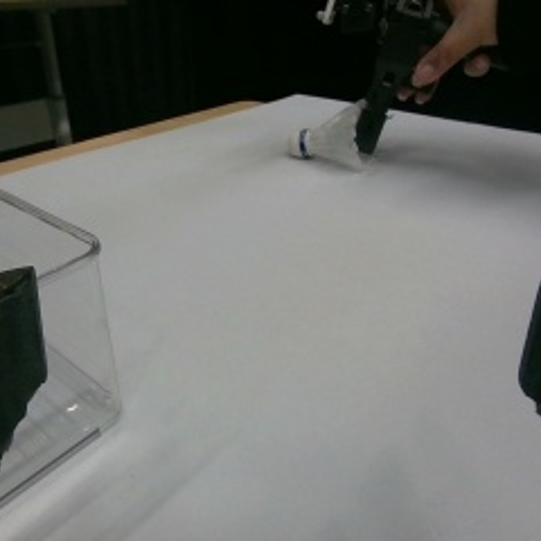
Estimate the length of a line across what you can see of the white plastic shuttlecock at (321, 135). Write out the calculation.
True size ≈ 6.0 cm
Endpoints: (291, 135), (355, 135)
Size in pixels = 355 - 291 = 64 px
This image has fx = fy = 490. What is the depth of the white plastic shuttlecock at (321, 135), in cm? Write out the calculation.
Depth = focal length × true size / size in pixels = 490 × 6.0 / 64 = 45.9 cm
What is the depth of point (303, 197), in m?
0.40
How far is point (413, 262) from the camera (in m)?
0.31
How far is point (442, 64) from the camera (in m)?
0.39
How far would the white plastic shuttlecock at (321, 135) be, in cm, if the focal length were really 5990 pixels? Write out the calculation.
Depth = focal length × true size / size in pixels = 5990 × 6.0 / 64 = 561.6 cm
